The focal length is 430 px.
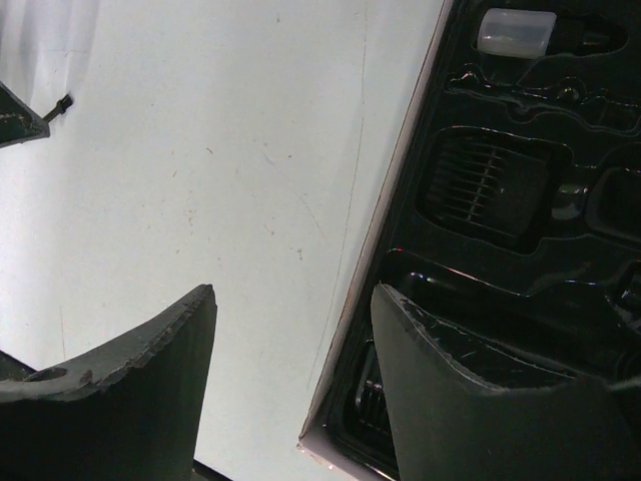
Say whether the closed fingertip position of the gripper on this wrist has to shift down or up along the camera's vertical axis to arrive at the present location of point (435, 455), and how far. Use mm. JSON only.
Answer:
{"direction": "down", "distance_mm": 23}

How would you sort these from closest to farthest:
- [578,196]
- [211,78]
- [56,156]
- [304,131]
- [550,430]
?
[550,430]
[578,196]
[304,131]
[211,78]
[56,156]

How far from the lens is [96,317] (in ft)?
1.231

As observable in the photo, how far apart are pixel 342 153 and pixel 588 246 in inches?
6.03

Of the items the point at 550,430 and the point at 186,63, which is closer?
the point at 550,430

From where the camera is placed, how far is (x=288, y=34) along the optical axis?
0.305 meters

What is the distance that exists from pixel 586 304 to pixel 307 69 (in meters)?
0.220

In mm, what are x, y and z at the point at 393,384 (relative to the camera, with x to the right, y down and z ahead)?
(19, 39, 117)

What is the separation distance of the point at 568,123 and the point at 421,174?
67 millimetres

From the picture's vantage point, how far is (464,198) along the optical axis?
0.715 feet

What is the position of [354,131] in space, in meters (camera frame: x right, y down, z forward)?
(0.022, -0.072, 0.288)

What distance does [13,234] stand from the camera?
417 mm

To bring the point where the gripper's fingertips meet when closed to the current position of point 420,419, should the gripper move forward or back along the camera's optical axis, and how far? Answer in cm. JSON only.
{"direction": "back", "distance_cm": 5.7}

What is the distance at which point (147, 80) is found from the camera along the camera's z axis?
0.352 meters

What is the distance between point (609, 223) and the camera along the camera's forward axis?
0.716 ft

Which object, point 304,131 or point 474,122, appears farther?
point 304,131

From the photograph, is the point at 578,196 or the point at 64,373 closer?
the point at 64,373

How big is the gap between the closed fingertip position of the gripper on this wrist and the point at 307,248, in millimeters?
152

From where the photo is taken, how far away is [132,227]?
0.359 meters

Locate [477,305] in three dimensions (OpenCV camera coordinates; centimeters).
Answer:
(7.6, 3.2, 21.5)

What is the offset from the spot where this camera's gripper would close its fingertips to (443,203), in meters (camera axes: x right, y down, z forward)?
(0.071, -0.036, 0.073)

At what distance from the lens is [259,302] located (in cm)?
31.5

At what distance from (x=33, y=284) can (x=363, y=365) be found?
13.88 inches

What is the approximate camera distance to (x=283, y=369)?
0.309 m

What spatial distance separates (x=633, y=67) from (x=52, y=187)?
1.445 ft

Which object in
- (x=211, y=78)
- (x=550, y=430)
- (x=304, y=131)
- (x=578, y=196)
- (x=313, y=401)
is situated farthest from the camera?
(x=211, y=78)

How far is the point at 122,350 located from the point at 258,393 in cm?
24.9
